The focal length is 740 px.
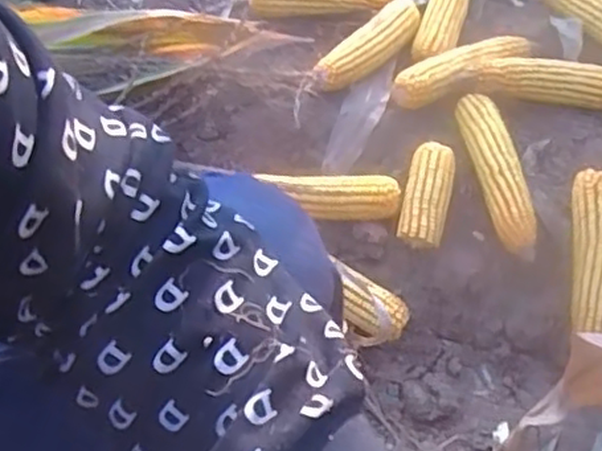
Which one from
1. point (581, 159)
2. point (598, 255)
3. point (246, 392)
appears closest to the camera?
point (246, 392)

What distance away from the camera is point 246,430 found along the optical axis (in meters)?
0.275

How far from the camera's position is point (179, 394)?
294 mm

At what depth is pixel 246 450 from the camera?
0.890 feet

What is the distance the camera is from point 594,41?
41.08 inches

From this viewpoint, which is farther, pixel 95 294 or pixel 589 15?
pixel 589 15

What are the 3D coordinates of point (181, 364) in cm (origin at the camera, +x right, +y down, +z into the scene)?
(-4.8, 5.6, 29.5)

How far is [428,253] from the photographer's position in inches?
35.85

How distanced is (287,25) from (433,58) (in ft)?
0.682

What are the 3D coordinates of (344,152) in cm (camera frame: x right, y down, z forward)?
(5.6, -9.4, 95.3)

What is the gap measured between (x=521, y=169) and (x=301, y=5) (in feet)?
1.323

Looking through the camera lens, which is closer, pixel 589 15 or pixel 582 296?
pixel 582 296

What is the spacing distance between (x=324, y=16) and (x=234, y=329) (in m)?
0.842

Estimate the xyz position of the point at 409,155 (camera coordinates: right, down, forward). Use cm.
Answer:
(13.7, -8.9, 94.1)

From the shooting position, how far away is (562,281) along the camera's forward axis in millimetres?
879

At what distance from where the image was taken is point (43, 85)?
0.903ft

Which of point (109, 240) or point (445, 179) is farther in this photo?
point (445, 179)

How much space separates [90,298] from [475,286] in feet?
2.145

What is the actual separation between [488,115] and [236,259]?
666 millimetres

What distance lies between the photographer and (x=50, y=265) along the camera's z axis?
29.1 centimetres

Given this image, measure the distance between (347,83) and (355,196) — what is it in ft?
0.549

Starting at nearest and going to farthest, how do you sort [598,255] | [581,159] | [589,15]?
1. [598,255]
2. [581,159]
3. [589,15]

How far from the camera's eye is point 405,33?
1021mm
